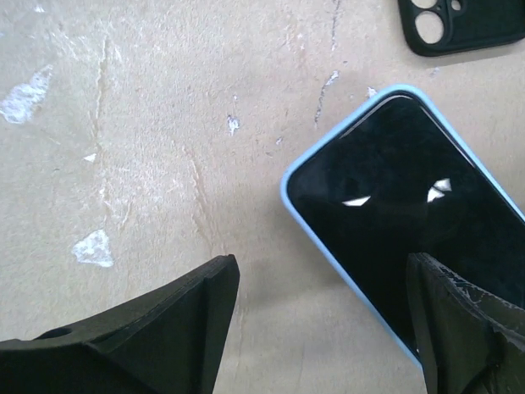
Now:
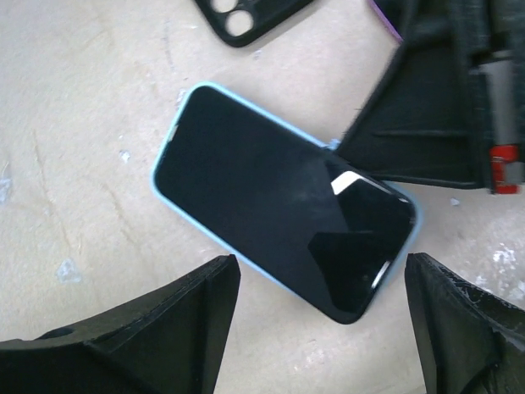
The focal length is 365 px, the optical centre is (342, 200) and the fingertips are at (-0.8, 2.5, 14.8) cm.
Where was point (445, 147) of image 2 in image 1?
out of view
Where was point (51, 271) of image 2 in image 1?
[66, 242]
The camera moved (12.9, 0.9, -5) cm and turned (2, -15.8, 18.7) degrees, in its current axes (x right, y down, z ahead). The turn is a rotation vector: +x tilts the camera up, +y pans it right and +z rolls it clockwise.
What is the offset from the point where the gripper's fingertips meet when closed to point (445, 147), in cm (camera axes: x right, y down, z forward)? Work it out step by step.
In image 1: out of view, so can't triangulate
Depth by eye ≈ 15.4 cm
Right of the camera = (x - centre x) · depth / focal length = (445 - 342) · 15.4 / 365 = 4.3 cm
Down from the camera = (y - centre y) · depth / focal length = (147 - 200) · 15.4 / 365 = -2.2 cm
From the fingertips = (right, down, depth) - fingertips = (4.3, -2.2, 15.4) - (-0.8, 2.5, 14.8) = (5.1, -4.7, 0.6) cm
If I closed now, would that point be between the fingertips? no
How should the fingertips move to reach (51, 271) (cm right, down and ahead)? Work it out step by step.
In image 1: (66, 242)
Lens distortion: small
Without the rotation = (66, 242) rotated by (-2, 15.8, -18.7) degrees = (222, 308)
Disparity in x = 222 - 51 = 171 px
Pixels from centre = 222 - 342 = -120 px
Depth = (focal length · move right - pixels from centre · move ahead) / disparity = (365 · 12.9 - (-120) · (-5)) / 171 = (4708.5 - 600) / 171 = 4108.5 / 171 = 24.0 cm
Right of the camera ≈ -19.4 cm
Down from the camera ≈ 4.8 cm
From the fingertips = (right, down, depth) - fingertips = (-19.4, 4.8, 24.0) - (-0.8, 2.5, 14.8) = (-18.6, 2.3, 9.2) cm
If I closed now, would that point be between the fingertips? no
